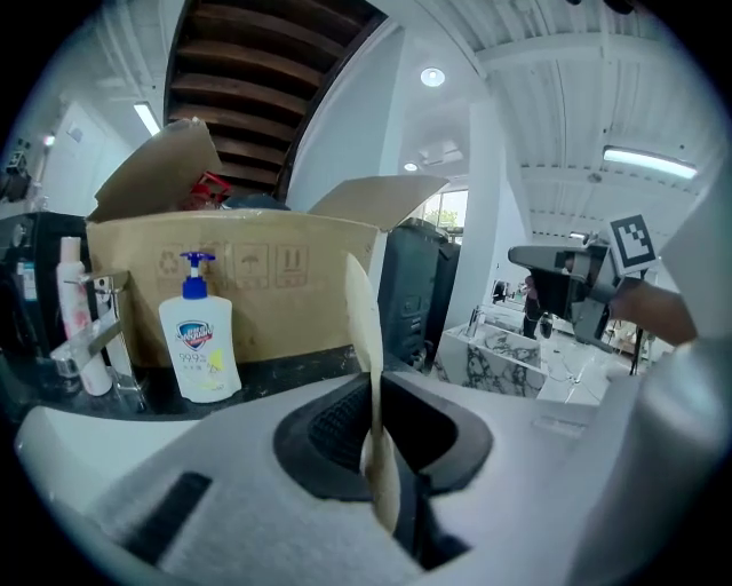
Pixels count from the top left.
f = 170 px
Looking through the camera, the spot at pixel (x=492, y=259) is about 1.0 m away.
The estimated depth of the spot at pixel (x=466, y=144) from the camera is 3.5 m.
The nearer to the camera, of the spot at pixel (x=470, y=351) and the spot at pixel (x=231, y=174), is the spot at pixel (x=470, y=351).
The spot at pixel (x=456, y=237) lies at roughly 5.7 m from the camera.
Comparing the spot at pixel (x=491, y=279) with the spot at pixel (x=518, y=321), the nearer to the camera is the spot at pixel (x=491, y=279).
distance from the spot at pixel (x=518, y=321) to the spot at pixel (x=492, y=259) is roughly 0.8 m
